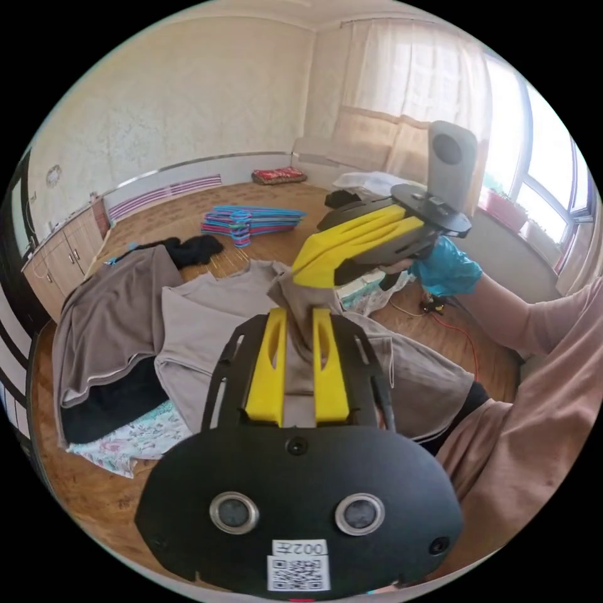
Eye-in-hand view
Input: Work out how far the spot at (191, 370) is from the spot at (340, 161).
(a) 4.46 m
(b) 1.33 m
(c) 8.16 m
(d) 2.44 m
Output: d
Input: Looking at this photo, what's the depth of the spot at (201, 198)?
(a) 0.76 m
(b) 1.45 m
Output: b
Input: How far into the scene is the spot at (191, 370), counting from the camera?
(a) 0.48 m
(b) 0.32 m
(c) 0.22 m
Output: b
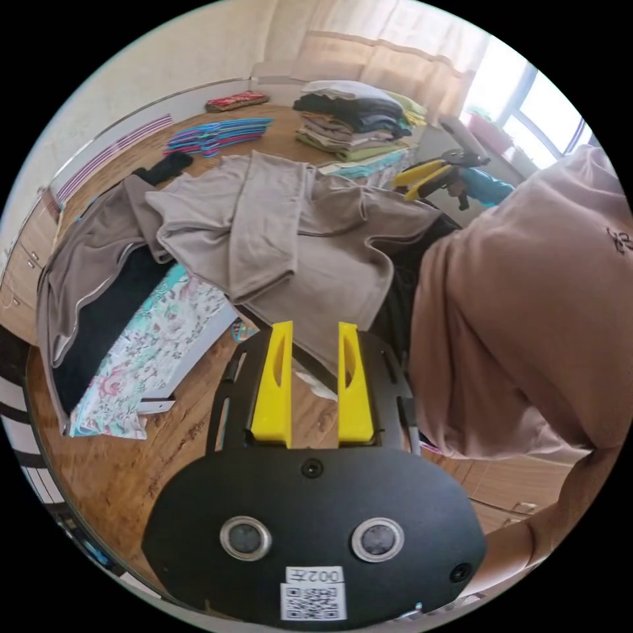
Input: Work out how far the spot at (271, 241) is from the spot at (438, 362).
(a) 0.35 m
(b) 0.18 m
Output: a
Input: Looking at this photo, what's the depth of the spot at (438, 362)?
(a) 0.20 m
(b) 0.94 m
(c) 0.34 m
(d) 0.56 m
Output: a
Input: How far into the scene is the spot at (271, 241), counting from the camera?
(a) 0.16 m
(b) 0.34 m
Output: b
